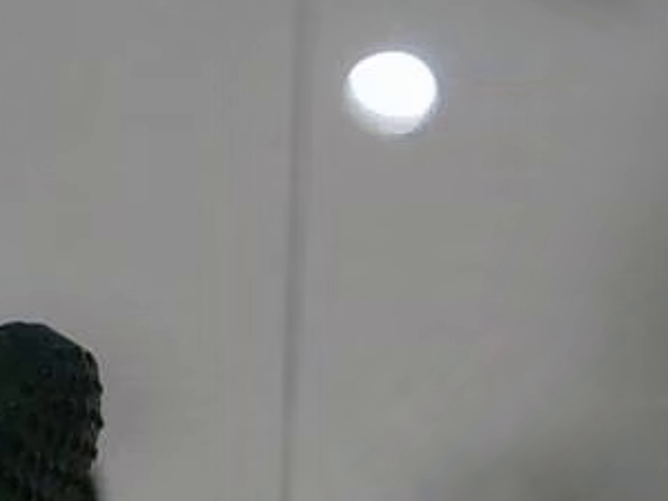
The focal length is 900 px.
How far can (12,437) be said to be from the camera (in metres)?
0.076

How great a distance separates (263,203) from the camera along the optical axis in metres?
0.672

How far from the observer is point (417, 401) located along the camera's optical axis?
672 millimetres

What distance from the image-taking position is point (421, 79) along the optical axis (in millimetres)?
727

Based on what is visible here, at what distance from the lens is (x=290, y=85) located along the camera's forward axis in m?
0.694

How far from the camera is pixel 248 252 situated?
66.3 centimetres

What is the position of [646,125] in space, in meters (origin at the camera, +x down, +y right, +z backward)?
(-0.109, 0.274, -0.791)

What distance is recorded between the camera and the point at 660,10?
2.645ft

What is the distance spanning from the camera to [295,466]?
2.101 feet

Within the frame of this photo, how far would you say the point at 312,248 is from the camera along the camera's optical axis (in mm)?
674

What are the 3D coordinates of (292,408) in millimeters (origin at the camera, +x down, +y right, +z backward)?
(115, -30, -648)

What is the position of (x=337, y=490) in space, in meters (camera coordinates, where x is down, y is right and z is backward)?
(0.175, 0.002, -0.644)
